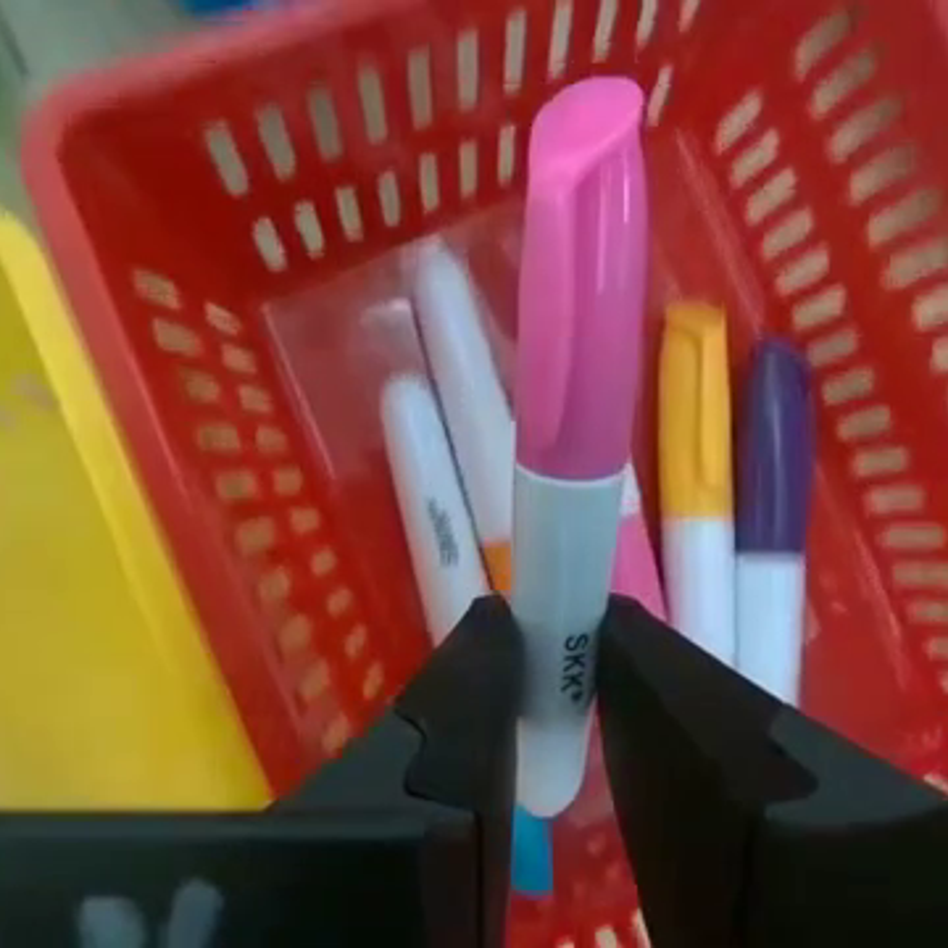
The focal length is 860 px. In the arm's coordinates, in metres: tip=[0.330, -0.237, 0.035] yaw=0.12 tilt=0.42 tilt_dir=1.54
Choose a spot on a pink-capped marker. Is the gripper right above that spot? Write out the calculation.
Pink-capped marker: at (588, 206)
Spot straight below the gripper: (553, 625)
Offset right in the picture ≈ -0.002 m
Offset up in the picture ≈ 0.041 m
Picture right, in the arm's axes = (cos(yaw), sin(yaw)) = (cos(0.12), sin(0.12)) = (0.993, 0.120)
Picture up, in the arm's axes = (-sin(yaw), cos(yaw)) = (-0.120, 0.993)
Move = offset right × picture right + offset up × picture up = -0.002 × (0.993, 0.120) + 0.041 × (-0.120, 0.993) = (-0.007, 0.040) m
New position = tip + move = (0.330, -0.237) + (-0.007, 0.040) = (0.323, -0.197) m
Length of the move = √((-0.007)² + 0.040²) = 0.041 m
Lined up (within 0.02 m)? 0.041 ≥ 0.02, so no
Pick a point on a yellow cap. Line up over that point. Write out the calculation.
Yellow cap: at (693, 383)
Spot straight below the gripper: (553, 625)
Offset right in the picture ≈ 0.030 m
Offset up in the picture ≈ 0.038 m
Picture right, in the arm's axes = (cos(yaw), sin(yaw)) = (cos(0.12), sin(0.12)) = (0.993, 0.120)
Picture up, in the arm's axes = (-sin(yaw), cos(yaw)) = (-0.120, 0.993)
Move = offset right × picture right + offset up × picture up = 0.030 × (0.993, 0.120) + 0.038 × (-0.120, 0.993) = (0.025, 0.041) m
New position = tip + move = (0.330, -0.237) + (0.025, 0.041) = (0.355, -0.196) m
Length of the move = √(0.025² + 0.041²) = 0.048 m
Lined up already (within 0.02 m)? 0.048 ≥ 0.02, so no
